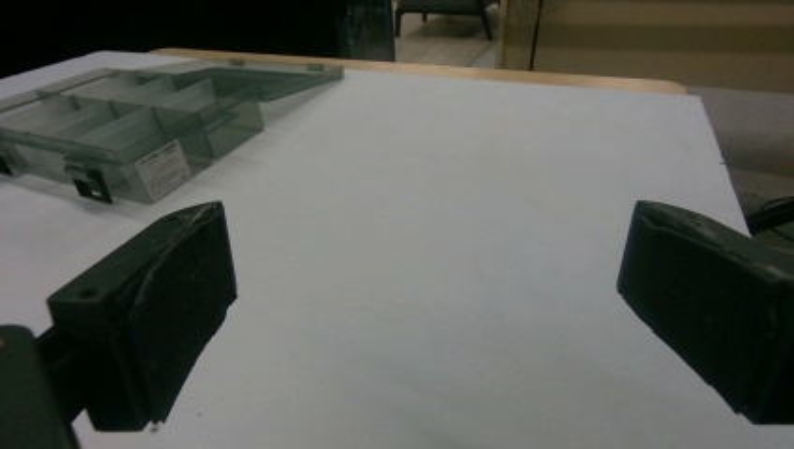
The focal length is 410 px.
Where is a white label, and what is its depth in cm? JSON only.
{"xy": [163, 171], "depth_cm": 27.5}
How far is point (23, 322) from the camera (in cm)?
19.8
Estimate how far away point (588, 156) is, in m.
0.278
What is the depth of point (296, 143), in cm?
33.4
